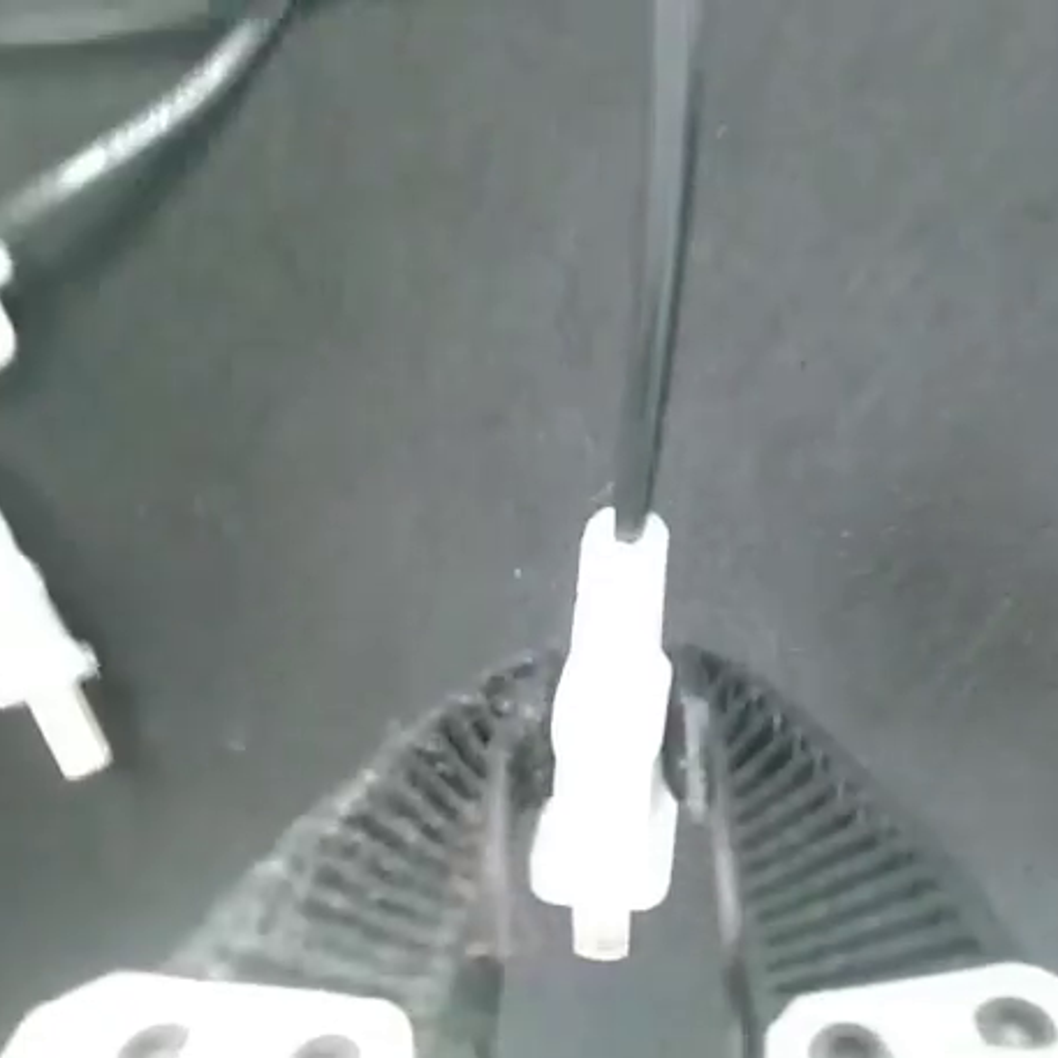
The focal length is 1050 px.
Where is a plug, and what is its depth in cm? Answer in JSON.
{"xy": [610, 698], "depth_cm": 11.9}
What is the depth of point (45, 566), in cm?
18.2
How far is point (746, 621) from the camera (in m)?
0.185
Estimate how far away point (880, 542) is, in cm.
18.1
